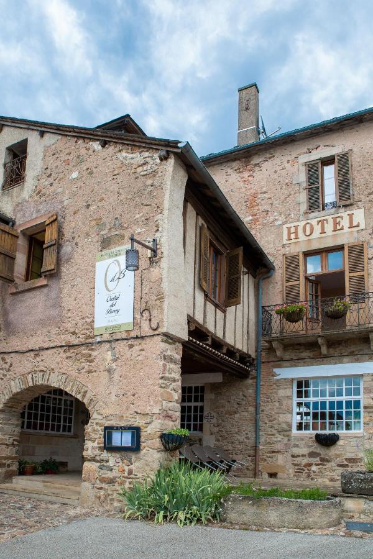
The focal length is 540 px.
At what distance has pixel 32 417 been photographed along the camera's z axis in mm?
11055

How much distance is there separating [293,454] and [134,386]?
4.52 metres

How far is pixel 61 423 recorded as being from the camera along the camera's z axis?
38.6 feet

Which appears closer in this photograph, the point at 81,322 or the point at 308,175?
the point at 81,322

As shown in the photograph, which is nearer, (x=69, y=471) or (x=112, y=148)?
(x=112, y=148)

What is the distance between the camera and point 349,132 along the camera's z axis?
11906mm

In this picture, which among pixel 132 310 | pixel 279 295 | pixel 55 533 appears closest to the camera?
pixel 55 533

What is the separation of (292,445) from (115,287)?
508 centimetres

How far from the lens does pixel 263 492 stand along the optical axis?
676cm

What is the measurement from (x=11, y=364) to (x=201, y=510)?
4508 mm

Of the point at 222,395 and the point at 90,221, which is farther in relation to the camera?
the point at 222,395

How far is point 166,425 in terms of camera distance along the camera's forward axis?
24.8 feet

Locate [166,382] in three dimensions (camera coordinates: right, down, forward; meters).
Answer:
(-0.29, 1.48, 7.71)

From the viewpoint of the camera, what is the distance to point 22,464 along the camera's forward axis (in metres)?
9.95

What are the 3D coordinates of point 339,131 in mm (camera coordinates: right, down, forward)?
(3415, -3304, 12008)

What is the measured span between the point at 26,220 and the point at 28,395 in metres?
3.30

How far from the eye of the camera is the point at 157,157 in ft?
28.4

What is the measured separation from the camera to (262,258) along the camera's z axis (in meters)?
11.5

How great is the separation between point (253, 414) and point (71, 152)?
6389 mm

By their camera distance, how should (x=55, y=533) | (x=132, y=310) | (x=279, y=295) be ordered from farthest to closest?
(x=279, y=295), (x=132, y=310), (x=55, y=533)

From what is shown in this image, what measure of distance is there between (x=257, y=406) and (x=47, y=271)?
514 centimetres

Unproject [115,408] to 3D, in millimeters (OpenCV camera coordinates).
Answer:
(-1042, 1889, 7891)

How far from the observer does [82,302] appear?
8.87 meters
